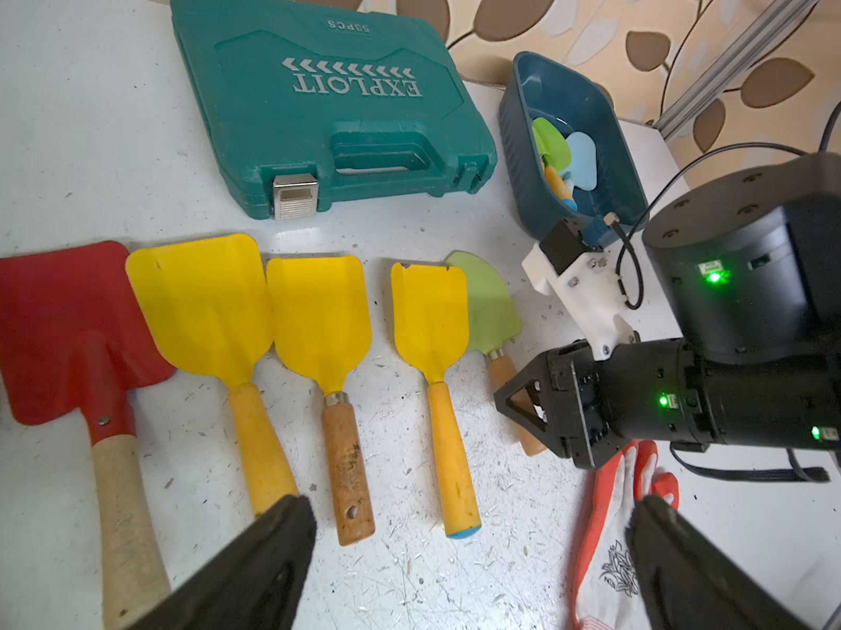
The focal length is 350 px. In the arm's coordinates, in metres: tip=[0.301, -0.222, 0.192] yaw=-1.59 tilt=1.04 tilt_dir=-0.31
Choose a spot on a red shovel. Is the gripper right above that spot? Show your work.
Red shovel: at (61, 327)
Going straight down, the gripper lands at: (361, 517)
Error right in the image: about -0.184 m
Error up in the image: about 0.091 m
Image right, in the arm's axes = (cos(yaw), sin(yaw)) = (cos(-1.59), sin(-1.59)) = (-0.019, -1.000)
Image up, in the arm's axes = (-sin(yaw), cos(yaw)) = (1.000, -0.019)
Move = error right * image right + error up * image up = -0.184 * (-0.019, -1.000) + 0.091 * (1.000, -0.019) = (0.094, 0.182) m
New position = tip + move = (0.301, -0.222) + (0.094, 0.182) = (0.395, -0.040) m
Distance to move = sqrt(0.094^2 + 0.182^2) = 0.205 m
Lined up (within 0.02 m)? 0.205 >= 0.02, so no
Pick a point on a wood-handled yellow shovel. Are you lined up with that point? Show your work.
Wood-handled yellow shovel: at (321, 316)
Going straight down, the gripper lands at: (361, 517)
Error right in the image: about -0.047 m
Error up in the image: about 0.126 m
Image right, in the arm's axes = (cos(yaw), sin(yaw)) = (cos(-1.59), sin(-1.59)) = (-0.019, -1.000)
Image up, in the arm's axes = (-sin(yaw), cos(yaw)) = (1.000, -0.019)
Move = error right * image right + error up * image up = -0.047 * (-0.019, -1.000) + 0.126 * (1.000, -0.019) = (0.127, 0.045) m
New position = tip + move = (0.301, -0.222) + (0.127, 0.045) = (0.428, -0.177) m
Distance to move = sqrt(0.127^2 + 0.045^2) = 0.135 m
Lined up (within 0.02 m)? 0.135 >= 0.02, so no
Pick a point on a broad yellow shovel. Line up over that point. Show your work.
Broad yellow shovel: at (204, 304)
Going straight down, the gripper lands at: (361, 517)
Error right in the image: about -0.120 m
Error up in the image: about 0.119 m
Image right, in the arm's axes = (cos(yaw), sin(yaw)) = (cos(-1.59), sin(-1.59)) = (-0.019, -1.000)
Image up, in the arm's axes = (-sin(yaw), cos(yaw)) = (1.000, -0.019)
Move = error right * image right + error up * image up = -0.120 * (-0.019, -1.000) + 0.119 * (1.000, -0.019) = (0.121, 0.118) m
New position = tip + move = (0.301, -0.222) + (0.121, 0.118) = (0.422, -0.104) m
Distance to move = sqrt(0.121^2 + 0.118^2) = 0.169 m
Already lined up (within 0.02 m)? 0.169 >= 0.02, so no
